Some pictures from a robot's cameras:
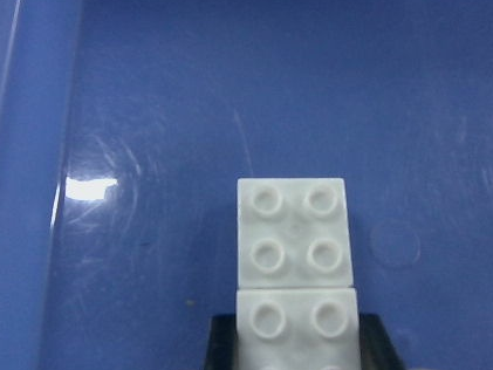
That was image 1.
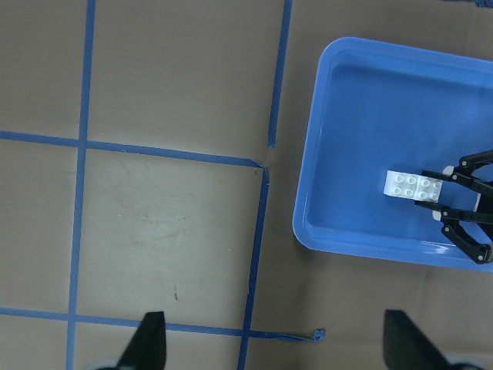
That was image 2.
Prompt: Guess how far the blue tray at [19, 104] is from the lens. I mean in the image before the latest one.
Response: ~17.1 cm

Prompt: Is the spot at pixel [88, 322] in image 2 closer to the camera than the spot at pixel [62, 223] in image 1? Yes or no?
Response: no

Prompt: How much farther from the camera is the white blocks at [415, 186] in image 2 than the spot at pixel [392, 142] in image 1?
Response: 27.7 cm

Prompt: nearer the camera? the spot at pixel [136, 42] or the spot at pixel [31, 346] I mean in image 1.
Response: the spot at pixel [31, 346]

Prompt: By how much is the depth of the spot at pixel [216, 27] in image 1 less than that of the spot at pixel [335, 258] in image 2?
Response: 29.4 cm

